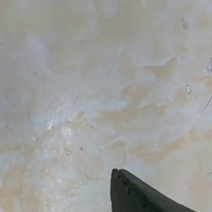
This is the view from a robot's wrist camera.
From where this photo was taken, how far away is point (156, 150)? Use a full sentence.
The camera's distance to point (156, 150) comes out to 0.290 m.
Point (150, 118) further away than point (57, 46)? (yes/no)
Yes
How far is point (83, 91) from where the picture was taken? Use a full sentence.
The scene depth at point (83, 91) is 0.258 m.
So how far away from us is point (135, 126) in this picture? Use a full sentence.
The camera's distance to point (135, 126) comes out to 0.280 m.
